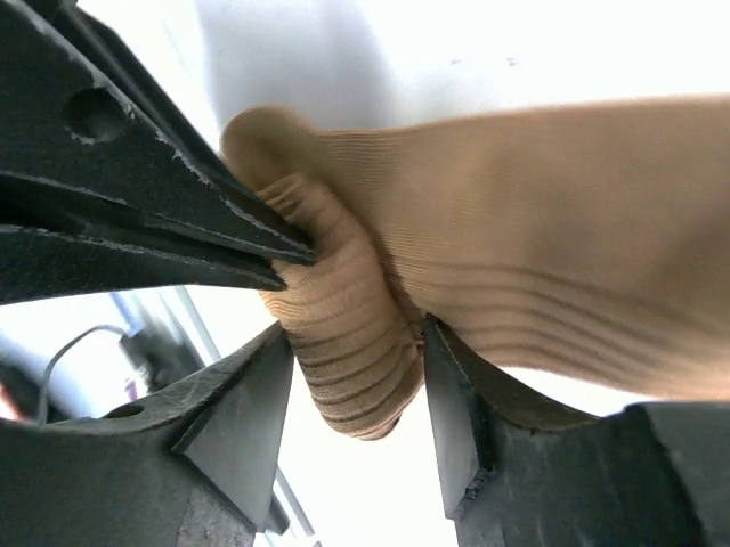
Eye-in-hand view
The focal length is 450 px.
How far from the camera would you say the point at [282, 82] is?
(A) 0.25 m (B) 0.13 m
(B) 0.13 m
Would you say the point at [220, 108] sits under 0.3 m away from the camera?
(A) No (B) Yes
(B) Yes
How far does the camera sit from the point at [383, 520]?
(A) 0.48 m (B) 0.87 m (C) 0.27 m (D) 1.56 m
(C) 0.27 m
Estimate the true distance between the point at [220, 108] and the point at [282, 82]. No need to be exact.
0.03 m.
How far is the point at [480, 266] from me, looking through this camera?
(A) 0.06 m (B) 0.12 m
(B) 0.12 m
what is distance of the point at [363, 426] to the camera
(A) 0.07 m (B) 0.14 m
(B) 0.14 m
